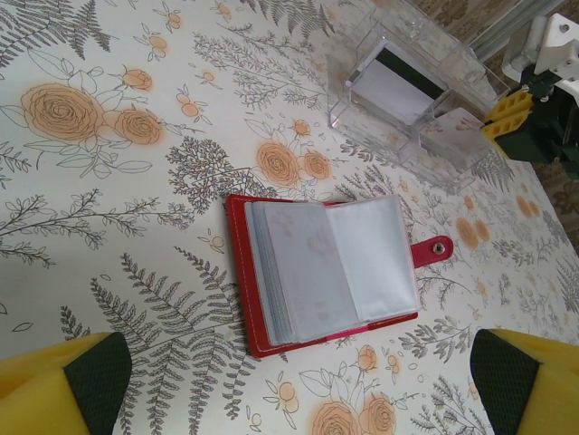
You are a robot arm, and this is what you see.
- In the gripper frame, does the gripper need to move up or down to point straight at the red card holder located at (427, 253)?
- down
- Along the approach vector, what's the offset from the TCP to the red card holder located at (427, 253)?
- approximately 19.6cm
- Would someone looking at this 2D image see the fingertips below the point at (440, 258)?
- yes
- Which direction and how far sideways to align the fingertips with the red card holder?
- 11.6cm to the right
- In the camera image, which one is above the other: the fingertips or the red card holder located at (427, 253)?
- the red card holder located at (427, 253)
